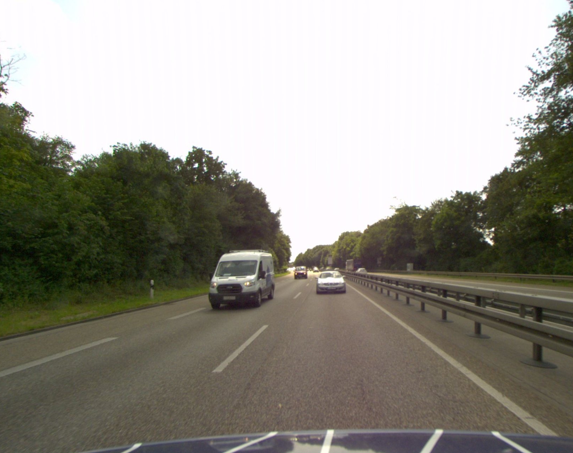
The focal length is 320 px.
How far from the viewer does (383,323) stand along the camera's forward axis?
877cm

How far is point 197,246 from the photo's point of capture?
29.0m

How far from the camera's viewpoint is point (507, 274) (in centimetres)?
3115

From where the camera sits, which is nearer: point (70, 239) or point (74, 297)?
point (74, 297)

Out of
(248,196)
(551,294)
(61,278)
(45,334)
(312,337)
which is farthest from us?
(248,196)

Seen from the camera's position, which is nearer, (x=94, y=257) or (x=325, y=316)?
(x=325, y=316)

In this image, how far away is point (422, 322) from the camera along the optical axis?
8771 mm

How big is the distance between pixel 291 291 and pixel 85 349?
16019mm

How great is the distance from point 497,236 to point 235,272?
30632 millimetres

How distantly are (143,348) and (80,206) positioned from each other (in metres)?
12.5

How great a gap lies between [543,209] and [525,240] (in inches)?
192

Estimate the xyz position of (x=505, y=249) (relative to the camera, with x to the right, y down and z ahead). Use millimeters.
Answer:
(23520, 2338, 31388)

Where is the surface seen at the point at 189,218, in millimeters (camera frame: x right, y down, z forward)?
(-7471, -490, 27500)

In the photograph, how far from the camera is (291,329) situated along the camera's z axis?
8.65 metres

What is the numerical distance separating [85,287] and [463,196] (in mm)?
44933

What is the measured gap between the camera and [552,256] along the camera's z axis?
82.1 ft

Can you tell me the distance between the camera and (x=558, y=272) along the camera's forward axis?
76.2 feet

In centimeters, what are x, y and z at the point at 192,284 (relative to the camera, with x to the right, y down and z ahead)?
(-754, 493, 2757)

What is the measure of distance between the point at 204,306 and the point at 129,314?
308cm

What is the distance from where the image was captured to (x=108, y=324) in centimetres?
1169

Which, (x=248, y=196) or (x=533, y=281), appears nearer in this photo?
(x=533, y=281)

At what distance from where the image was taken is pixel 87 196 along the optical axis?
61.7 feet

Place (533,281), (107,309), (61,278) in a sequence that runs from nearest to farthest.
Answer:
(107,309) → (61,278) → (533,281)
